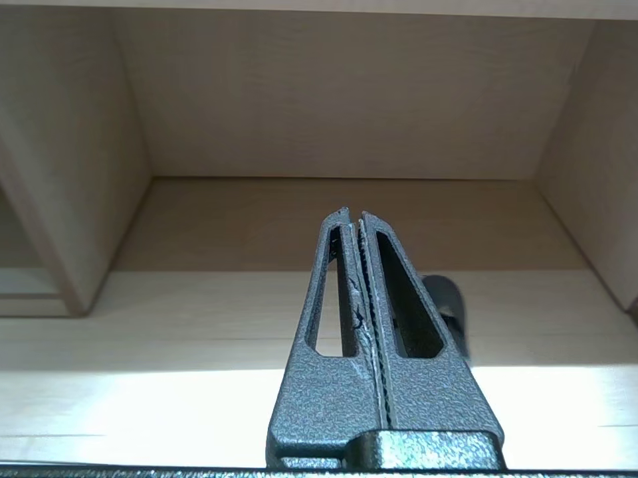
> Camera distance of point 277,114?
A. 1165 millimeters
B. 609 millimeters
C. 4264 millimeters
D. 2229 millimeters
A
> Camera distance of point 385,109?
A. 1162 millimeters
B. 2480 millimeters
A
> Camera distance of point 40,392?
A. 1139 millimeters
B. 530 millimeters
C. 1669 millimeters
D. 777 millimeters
D
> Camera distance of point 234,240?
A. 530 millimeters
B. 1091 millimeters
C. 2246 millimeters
B
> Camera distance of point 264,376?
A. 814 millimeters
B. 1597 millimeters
A
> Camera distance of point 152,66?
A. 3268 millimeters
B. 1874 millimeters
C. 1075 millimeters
C
